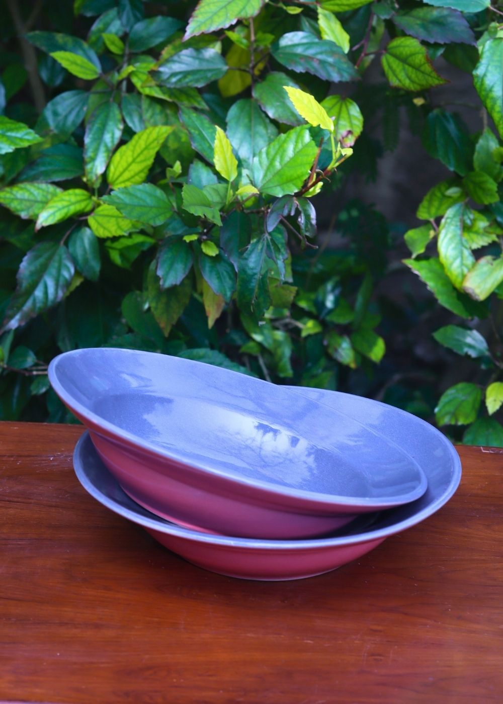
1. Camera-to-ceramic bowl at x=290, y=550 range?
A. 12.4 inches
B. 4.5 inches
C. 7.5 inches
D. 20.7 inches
D
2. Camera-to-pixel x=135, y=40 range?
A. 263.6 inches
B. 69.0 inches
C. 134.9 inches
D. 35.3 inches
D
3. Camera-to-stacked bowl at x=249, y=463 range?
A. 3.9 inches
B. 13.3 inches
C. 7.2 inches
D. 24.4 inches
D
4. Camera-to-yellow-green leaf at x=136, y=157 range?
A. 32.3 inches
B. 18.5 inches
A
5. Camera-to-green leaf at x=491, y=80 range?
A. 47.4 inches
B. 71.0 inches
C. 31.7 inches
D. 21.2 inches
C
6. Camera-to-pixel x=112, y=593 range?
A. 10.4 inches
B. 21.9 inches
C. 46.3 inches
B
